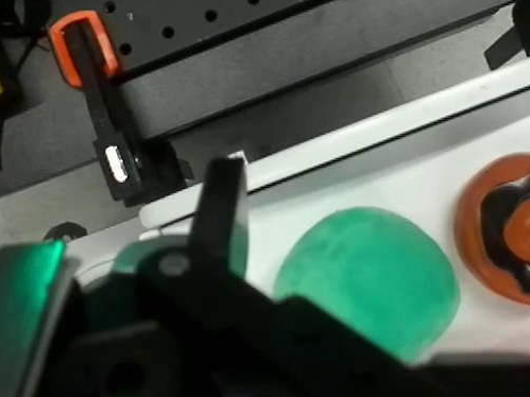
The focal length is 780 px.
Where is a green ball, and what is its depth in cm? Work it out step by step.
Position in the image: (368, 276)
Endpoints: (299, 238), (455, 314)
Size in the image = sqrt((455 - 299)**2 + (314 - 238)**2) = 174 px
Physical size ~ 6.2 cm
Distance = focal length * physical size / size in the image = 780 * 6.2 / 174 = 27.8 cm
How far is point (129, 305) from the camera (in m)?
0.11
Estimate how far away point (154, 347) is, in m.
0.11
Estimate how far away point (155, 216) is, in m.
0.31
